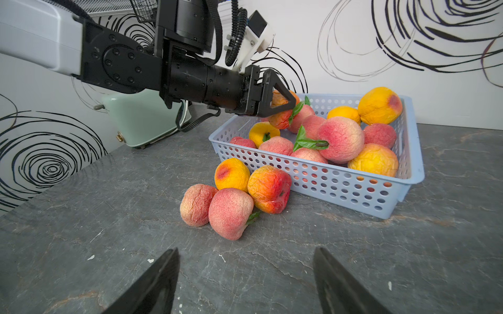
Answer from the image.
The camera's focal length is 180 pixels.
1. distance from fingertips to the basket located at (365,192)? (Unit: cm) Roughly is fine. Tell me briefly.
22 centimetres from the fingertips.
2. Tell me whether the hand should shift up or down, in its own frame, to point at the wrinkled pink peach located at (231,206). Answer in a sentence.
In the gripper frame, pointing straight at the wrinkled pink peach located at (231,206) requires the gripper to move down.
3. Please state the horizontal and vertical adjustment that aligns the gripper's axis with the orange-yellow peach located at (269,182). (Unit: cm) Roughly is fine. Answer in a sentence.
To center the orange-yellow peach located at (269,182) on the tool axis, the gripper moves 3 centimetres to the right and 6 centimetres down.
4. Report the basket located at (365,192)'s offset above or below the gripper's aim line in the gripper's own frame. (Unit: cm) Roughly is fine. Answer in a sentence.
The up/down offset of the basket located at (365,192) from the tool axis, in the gripper's frame, is 6 centimetres down.
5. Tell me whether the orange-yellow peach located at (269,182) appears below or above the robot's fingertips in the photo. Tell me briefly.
The orange-yellow peach located at (269,182) appears above the robot's fingertips in the photo.
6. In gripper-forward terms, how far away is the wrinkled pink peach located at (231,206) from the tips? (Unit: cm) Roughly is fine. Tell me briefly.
Around 12 centimetres forward.
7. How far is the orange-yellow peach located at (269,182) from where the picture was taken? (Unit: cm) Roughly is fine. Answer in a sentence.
The orange-yellow peach located at (269,182) sits about 27 centimetres away.
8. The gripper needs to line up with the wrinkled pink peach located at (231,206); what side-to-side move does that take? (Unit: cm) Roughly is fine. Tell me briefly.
Probably 2 centimetres to the left.
